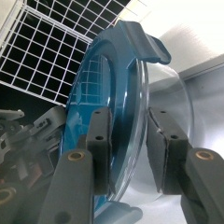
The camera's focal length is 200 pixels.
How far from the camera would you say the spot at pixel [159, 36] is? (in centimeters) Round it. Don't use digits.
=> twenty-four centimetres
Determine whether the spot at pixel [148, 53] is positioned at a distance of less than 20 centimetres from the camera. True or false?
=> true
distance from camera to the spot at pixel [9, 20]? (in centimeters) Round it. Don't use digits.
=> thirty-two centimetres
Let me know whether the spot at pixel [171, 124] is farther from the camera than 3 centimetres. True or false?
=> true
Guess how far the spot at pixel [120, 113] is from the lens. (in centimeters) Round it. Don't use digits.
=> ten centimetres
